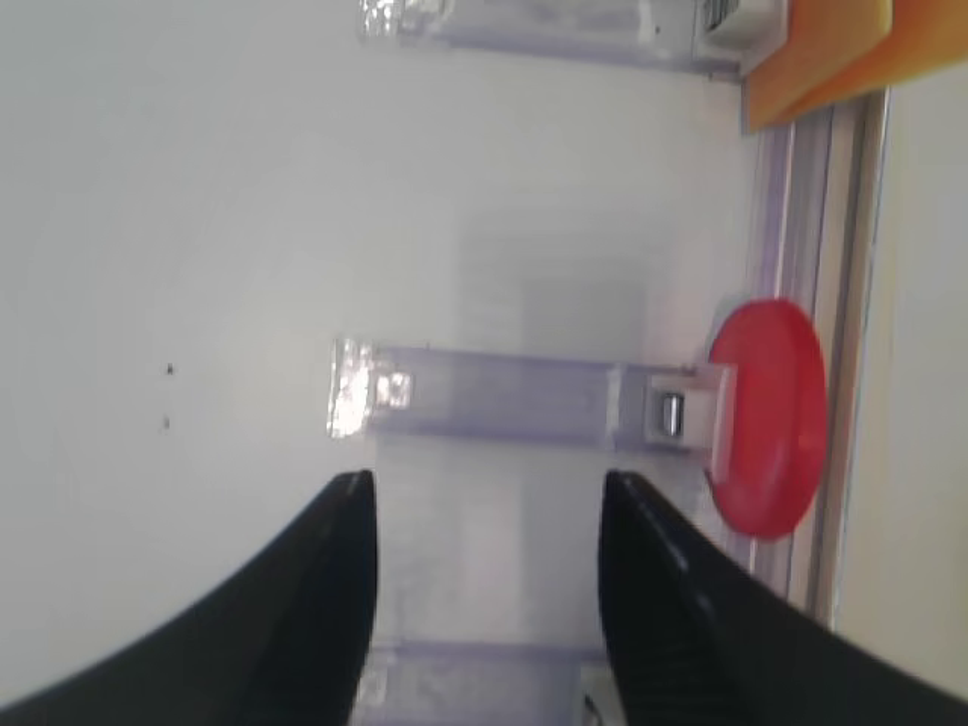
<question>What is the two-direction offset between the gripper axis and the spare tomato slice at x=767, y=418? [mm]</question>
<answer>91 millimeters right, 44 millimeters down</answer>
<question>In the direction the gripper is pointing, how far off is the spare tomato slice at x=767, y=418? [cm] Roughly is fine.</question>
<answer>11 centimeters</answer>
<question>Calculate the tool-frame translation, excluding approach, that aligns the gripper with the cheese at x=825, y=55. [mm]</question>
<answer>108 millimeters right, 65 millimeters up</answer>
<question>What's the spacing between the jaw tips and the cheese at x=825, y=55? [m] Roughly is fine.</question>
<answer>0.19 meters</answer>
